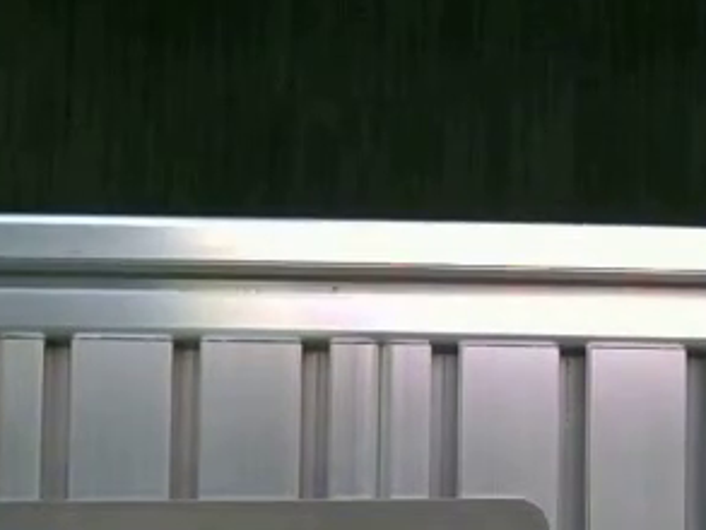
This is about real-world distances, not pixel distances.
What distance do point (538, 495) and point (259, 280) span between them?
108 millimetres

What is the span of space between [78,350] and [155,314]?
2.6 cm

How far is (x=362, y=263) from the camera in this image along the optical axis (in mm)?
296

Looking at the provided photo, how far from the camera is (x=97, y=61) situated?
1.184 metres

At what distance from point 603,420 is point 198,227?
13.8cm

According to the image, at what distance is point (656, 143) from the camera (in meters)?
1.133

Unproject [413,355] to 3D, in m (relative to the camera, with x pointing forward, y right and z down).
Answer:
(0.293, 0.019, 0.028)

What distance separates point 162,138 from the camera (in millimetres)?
1166

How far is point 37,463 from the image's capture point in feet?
0.960

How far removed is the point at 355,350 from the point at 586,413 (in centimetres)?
7.4

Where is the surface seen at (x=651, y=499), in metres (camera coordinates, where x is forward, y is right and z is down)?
(0.283, 0.092, 0.072)

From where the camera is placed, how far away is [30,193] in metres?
1.166

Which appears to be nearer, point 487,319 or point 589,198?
point 487,319

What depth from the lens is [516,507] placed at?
279mm

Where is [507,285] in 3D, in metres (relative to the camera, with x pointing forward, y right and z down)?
(0.296, 0.048, 0.007)

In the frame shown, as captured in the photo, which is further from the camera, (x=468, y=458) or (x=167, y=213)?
(x=167, y=213)

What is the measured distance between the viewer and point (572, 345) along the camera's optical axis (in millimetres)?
293

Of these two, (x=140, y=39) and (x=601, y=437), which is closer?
(x=601, y=437)

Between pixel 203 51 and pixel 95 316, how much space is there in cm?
92.2

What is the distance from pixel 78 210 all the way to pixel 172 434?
0.915 meters

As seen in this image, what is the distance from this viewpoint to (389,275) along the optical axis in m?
0.297
